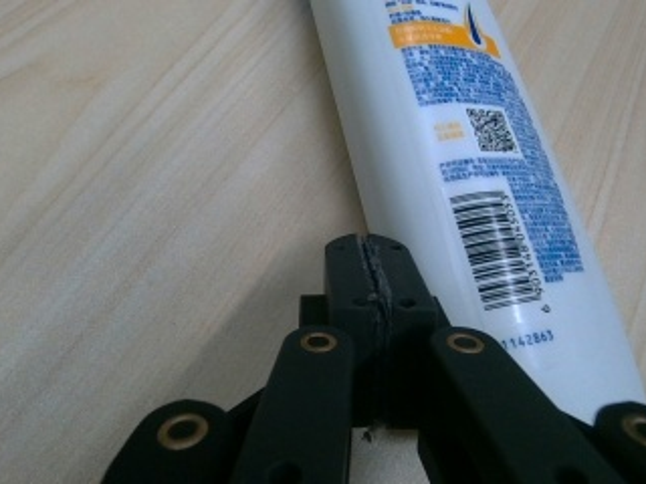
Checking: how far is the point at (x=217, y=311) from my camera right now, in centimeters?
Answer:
11.7
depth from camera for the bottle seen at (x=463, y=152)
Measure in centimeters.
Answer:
11.0
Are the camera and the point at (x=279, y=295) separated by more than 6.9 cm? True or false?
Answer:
True
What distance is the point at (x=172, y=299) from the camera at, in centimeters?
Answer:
11.6
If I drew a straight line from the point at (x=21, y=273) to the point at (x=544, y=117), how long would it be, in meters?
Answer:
0.175
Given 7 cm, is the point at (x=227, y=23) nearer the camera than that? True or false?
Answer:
False
